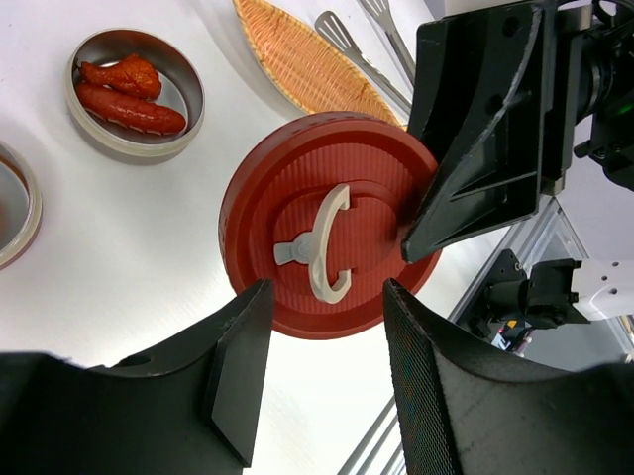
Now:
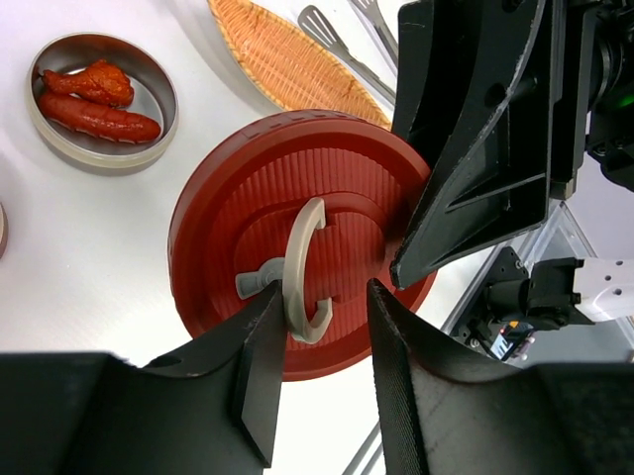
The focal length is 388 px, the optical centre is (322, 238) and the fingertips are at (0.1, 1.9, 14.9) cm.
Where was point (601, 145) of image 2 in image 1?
[601, 149]
